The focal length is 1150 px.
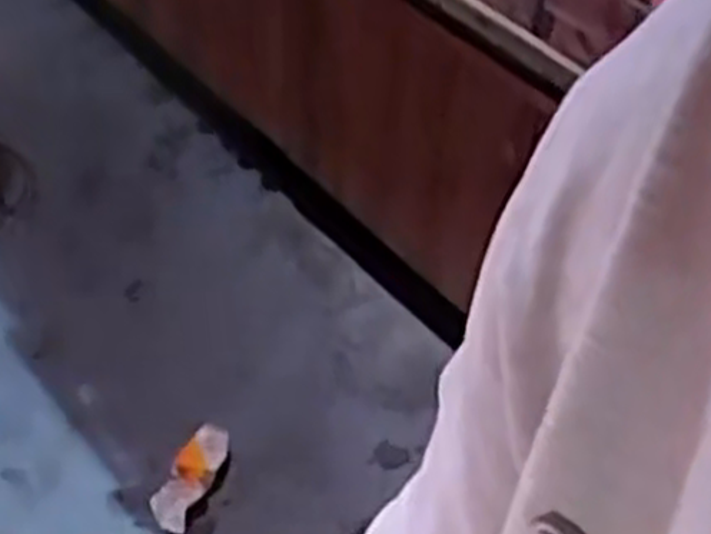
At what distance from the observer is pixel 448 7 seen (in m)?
1.83

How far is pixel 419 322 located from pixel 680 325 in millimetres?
1858

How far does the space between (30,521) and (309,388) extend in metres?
0.53

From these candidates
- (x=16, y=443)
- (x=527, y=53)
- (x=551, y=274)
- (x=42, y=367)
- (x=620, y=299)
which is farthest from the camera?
(x=42, y=367)

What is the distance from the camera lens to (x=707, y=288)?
0.23 metres

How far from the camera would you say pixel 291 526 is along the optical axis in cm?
171.0

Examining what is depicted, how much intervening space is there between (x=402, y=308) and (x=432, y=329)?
9.6 centimetres

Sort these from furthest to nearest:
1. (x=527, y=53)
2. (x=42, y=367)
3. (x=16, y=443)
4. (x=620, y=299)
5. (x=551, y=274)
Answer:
(x=42, y=367)
(x=16, y=443)
(x=527, y=53)
(x=551, y=274)
(x=620, y=299)

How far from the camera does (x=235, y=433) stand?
1884 mm

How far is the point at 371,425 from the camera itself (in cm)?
191.6

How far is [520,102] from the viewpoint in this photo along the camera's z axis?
1651mm

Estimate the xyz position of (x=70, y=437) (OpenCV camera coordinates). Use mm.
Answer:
(-477, 285, 1923)

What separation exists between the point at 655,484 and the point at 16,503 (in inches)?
64.57

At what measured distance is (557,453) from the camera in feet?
0.82

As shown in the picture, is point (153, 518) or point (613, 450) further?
point (153, 518)

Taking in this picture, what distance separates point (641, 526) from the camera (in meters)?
0.25

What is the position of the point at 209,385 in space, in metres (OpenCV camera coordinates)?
(-0.259, 0.210, 2.035)

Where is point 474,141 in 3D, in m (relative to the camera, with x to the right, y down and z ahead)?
(0.169, -0.179, 1.635)

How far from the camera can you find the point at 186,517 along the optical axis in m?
1.72

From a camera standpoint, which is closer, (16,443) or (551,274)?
(551,274)

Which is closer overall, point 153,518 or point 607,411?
point 607,411

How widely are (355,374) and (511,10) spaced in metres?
0.68

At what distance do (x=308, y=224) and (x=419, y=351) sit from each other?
2.451 ft
